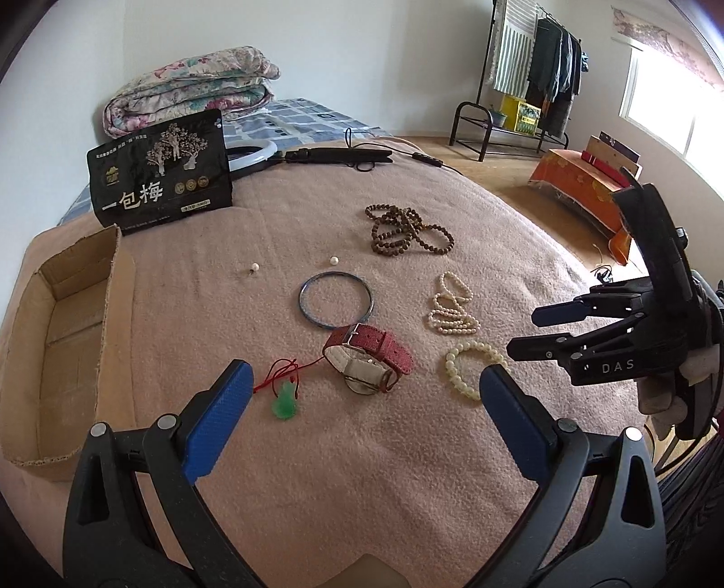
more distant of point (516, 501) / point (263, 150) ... Point (263, 150)
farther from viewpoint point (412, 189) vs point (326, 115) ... Point (326, 115)
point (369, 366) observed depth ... 8.5 inches
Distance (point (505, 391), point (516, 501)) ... 5.7 inches
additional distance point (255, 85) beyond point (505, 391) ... 29.8 inches
